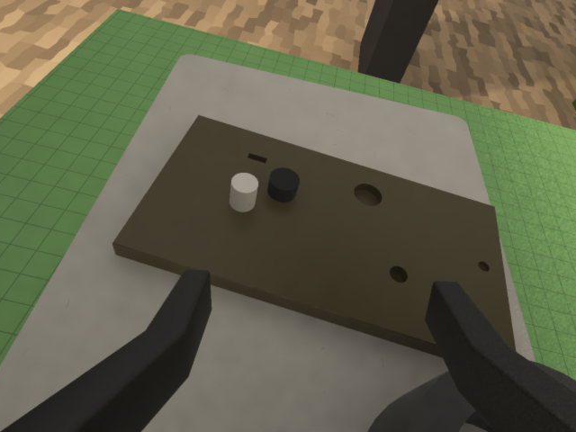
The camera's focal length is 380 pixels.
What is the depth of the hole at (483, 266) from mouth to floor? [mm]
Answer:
about 3 millimetres
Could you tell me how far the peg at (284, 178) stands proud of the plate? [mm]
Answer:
about 11 millimetres
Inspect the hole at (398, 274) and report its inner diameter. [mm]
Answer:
about 10 millimetres
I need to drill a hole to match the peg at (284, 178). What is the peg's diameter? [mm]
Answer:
about 18 millimetres
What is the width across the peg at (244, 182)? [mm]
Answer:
about 15 millimetres
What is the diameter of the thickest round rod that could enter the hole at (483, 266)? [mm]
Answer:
about 7 millimetres
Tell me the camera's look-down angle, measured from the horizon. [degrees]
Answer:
about 51 deg
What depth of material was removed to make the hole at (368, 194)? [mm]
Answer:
about 6 millimetres
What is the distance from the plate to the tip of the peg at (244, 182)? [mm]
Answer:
about 17 millimetres
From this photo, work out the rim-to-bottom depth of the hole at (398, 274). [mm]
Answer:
about 7 millimetres
